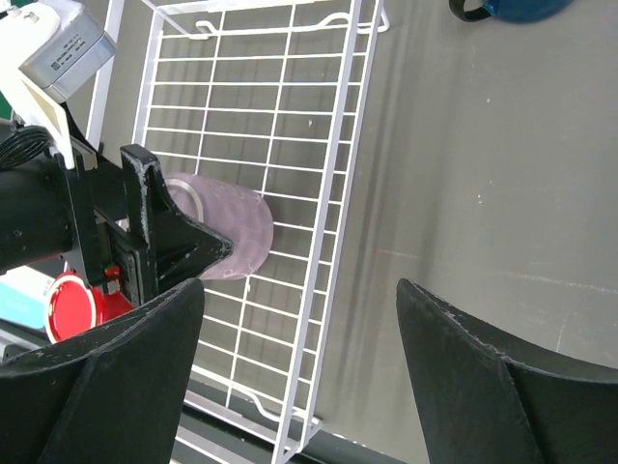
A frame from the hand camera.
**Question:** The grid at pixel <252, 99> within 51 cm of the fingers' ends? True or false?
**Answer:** True.

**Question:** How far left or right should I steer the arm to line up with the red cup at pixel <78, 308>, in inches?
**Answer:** Left by 8 in.

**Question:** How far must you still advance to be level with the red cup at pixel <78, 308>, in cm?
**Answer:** About 8 cm.

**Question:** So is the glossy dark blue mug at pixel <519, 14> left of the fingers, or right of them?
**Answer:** Right.

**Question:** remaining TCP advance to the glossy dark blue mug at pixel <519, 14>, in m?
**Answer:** About 0.25 m.

